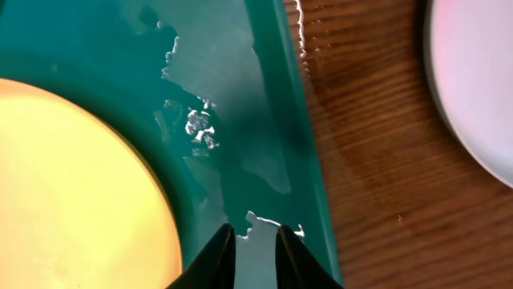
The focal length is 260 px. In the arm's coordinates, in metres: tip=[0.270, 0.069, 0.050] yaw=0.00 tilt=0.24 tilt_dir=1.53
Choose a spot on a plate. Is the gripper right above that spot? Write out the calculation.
Plate: pixel (469, 39)
Where the gripper would land: (253, 186)
Gap right in the image ≈ 0.110 m
Gap up in the image ≈ 0.080 m
Image right, in the arm's axes = (cos(yaw), sin(yaw)) = (cos(0.00), sin(0.00)) = (1.000, 0.000)
Image up, in the arm's axes = (-sin(yaw), cos(yaw)) = (0.000, 1.000)
Move = gap right * image right + gap up * image up = 0.110 * (1.000, 0.000) + 0.080 * (0.000, 1.000) = (0.110, 0.080) m
Target = tip + move = (0.270, 0.069) + (0.110, 0.080) = (0.380, 0.149) m
Distance to move = sqrt(0.110^2 + 0.080^2) = 0.136 m
Lined up (within 0.02 m)? 0.136 >= 0.02, so no
